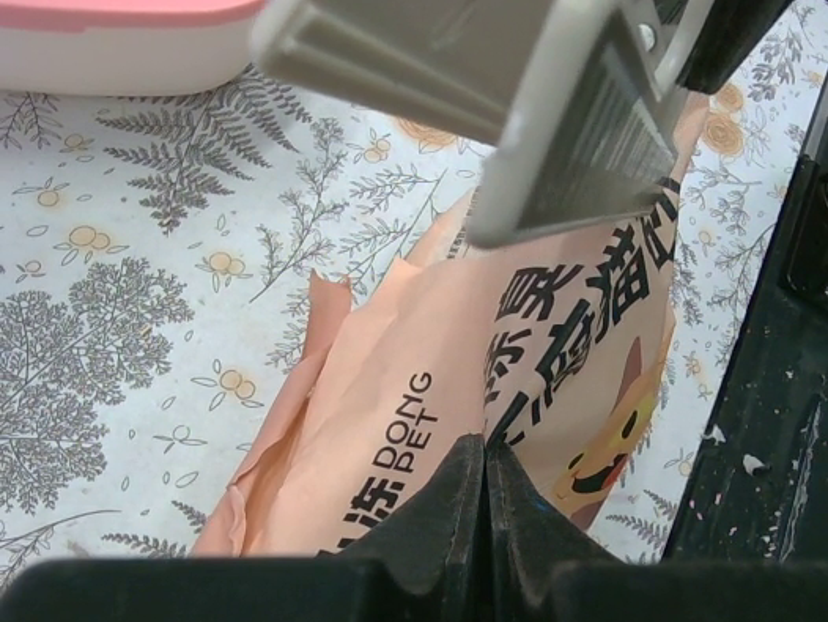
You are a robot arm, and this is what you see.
Q1. Could you tell me how far to the left or right the peach printed bag at pixel x=532, y=344 is from the fingers, in cm?
A1. right 1.2 cm

Q2. how far left or right do the fingers have to go to be in line with the litter box at pixel x=65, y=44
Answer in cm.
A2. left 17.4 cm

Q3. Moving forward 34 cm along where it's aimed, does the hand stay short of the litter box at pixel x=65, y=44?
A3. no

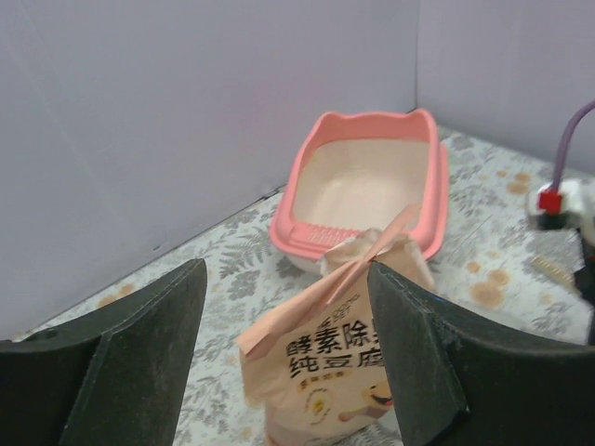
Q4. Could you tell me how far to the left or right the bag at pixel x=312, y=364 is from the fingers, in cm?
A4. right 2.2 cm

Q5. Moving forward 2 cm along where it's aimed, does the hand stay short of the bag at pixel x=312, y=364?
A5. yes

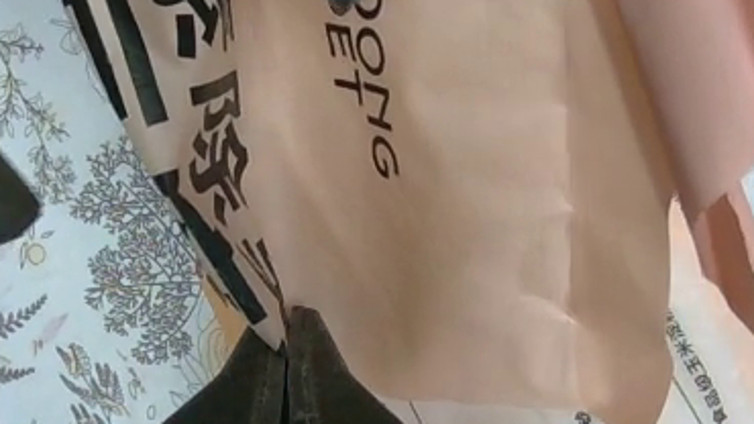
Q6. Could you tell me how far to the left or right the bag at pixel x=447, y=166 is from the fingers, in cm?
A6. right 2.5 cm

